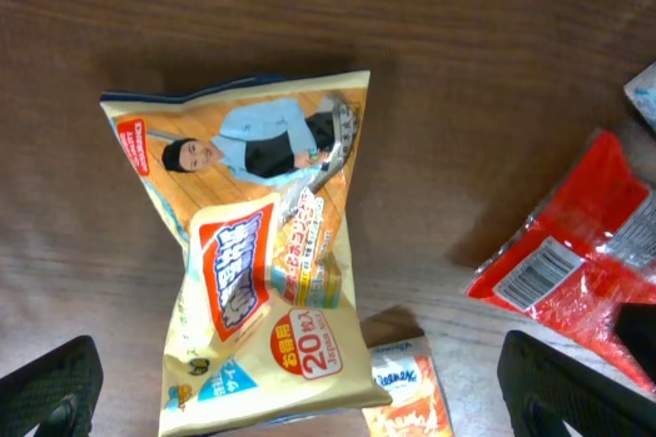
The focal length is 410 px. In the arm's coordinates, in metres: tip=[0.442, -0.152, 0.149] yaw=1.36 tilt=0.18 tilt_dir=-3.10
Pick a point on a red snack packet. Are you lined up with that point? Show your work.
Red snack packet: pixel (604, 251)
Spot straight below the gripper: (312, 209)
Gap right in the picture ≈ 0.160 m
Gap up in the picture ≈ -0.020 m
Picture right, in the arm's axes = (cos(yaw), sin(yaw)) = (cos(1.36), sin(1.36)) = (0.209, 0.978)
Picture up, in the arm's axes = (-sin(yaw), cos(yaw)) = (-0.978, 0.209)
Move = gap right × picture right + gap up × picture up = 0.160 × (0.209, 0.978) + (-0.020) × (-0.978, 0.209) = (0.053, 0.152) m
Goal = tip + move = (0.442, -0.152) + (0.053, 0.152) = (0.495, 0.000) m
Length of the move = √(0.053² + 0.152²) = 0.161 m
Lined up (within 0.02 m)? 0.161 ≥ 0.02, so no
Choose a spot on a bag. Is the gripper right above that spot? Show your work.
Bag: pixel (242, 149)
Spot straight below the gripper: (312, 209)
Gap right in the picture ≈ -0.034 m
Gap up in the picture ≈ 0.034 m
Picture right, in the arm's axes = (cos(yaw), sin(yaw)) = (cos(1.36), sin(1.36)) = (0.209, 0.978)
Picture up, in the arm's axes = (-sin(yaw), cos(yaw)) = (-0.978, 0.209)
Move = gap right × picture right + gap up × picture up = -0.034 × (0.209, 0.978) + 0.034 × (-0.978, 0.209) = (-0.040, -0.026) m
Goal = tip + move = (0.442, -0.152) + (-0.040, -0.026) = (0.402, -0.178) m
Length of the move = √((-0.040)² + (-0.026)²) = 0.048 m
Lined up (within 0.02 m)? 0.048 ≥ 0.02, so no
